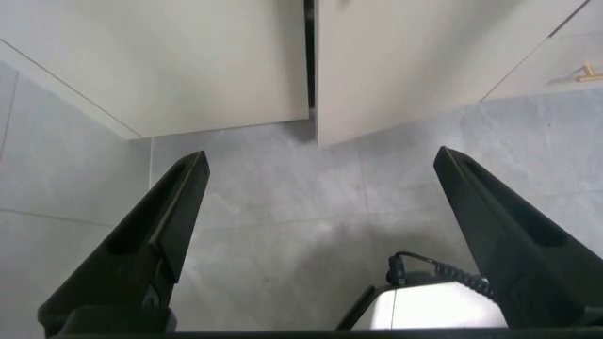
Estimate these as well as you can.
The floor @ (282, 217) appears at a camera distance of 77.6 cm.
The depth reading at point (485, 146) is 80.7 cm.
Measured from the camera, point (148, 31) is 40.9 cm away.
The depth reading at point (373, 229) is 76.7 cm.
